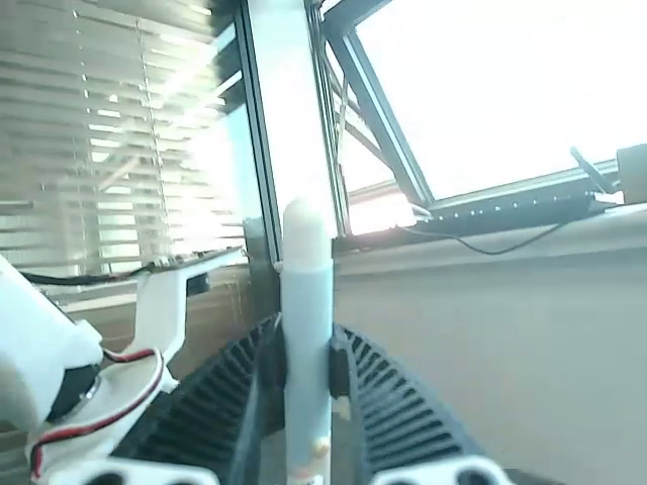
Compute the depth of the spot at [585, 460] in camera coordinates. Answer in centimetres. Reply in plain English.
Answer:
The range from the camera to the spot at [585, 460] is 46.9 centimetres.
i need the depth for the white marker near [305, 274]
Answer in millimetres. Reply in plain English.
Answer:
The white marker near [305, 274] sits 121 millimetres from the camera.
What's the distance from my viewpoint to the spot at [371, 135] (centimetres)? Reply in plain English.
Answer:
The range from the camera to the spot at [371, 135] is 72.6 centimetres.
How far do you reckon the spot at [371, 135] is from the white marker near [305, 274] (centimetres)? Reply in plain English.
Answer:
Measured point to point, the spot at [371, 135] and the white marker near [305, 274] are 63.4 centimetres apart.
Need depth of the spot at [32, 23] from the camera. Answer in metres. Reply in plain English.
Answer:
Measured from the camera, the spot at [32, 23] is 0.545 metres away.
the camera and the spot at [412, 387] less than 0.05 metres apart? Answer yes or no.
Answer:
No.
